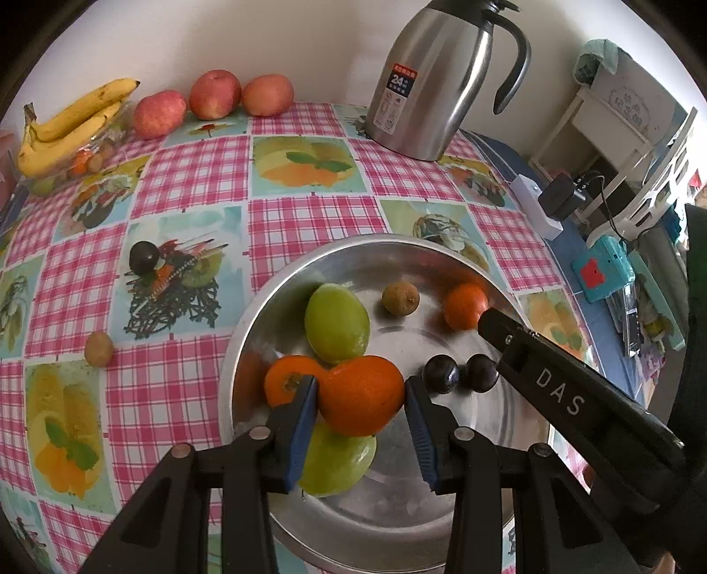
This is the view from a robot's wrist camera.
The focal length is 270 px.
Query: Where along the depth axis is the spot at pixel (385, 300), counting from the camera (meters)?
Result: approximately 0.192 meters
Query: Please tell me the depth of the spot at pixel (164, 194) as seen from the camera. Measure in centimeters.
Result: approximately 19.6 centimeters
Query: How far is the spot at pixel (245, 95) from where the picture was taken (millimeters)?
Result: approximately 256 millimeters
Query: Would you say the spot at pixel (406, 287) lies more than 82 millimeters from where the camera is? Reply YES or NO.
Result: YES
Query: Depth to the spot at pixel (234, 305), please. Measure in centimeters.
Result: approximately 17.5 centimeters
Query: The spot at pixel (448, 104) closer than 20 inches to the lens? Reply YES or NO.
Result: YES
